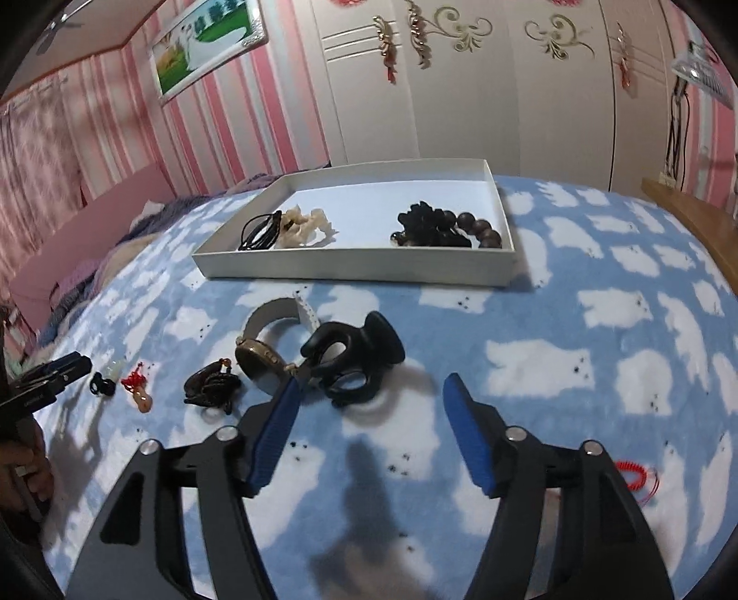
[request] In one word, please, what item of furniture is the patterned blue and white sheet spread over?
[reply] Bed
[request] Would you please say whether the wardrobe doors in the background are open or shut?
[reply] They are shut.
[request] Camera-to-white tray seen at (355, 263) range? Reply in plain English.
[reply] The depth is 22.6 cm.
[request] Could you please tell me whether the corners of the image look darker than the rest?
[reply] Yes, the corners are black, as in a wide-angle lens view.
